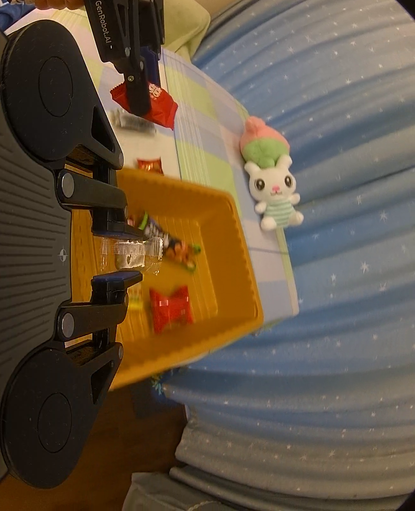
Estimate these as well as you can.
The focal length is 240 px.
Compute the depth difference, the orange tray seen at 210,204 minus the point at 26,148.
Roughly 335 mm.
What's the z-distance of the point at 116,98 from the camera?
Roughly 152 mm.
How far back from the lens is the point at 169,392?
Roughly 1014 mm.
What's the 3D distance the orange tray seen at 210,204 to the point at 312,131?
Roughly 647 mm.
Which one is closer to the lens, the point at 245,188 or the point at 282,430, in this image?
The point at 245,188.
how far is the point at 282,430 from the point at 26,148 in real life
Roughly 1060 mm.
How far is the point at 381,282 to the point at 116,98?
Roughly 699 mm.
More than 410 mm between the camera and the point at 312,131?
Yep.
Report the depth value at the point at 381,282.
Roughly 505 mm.
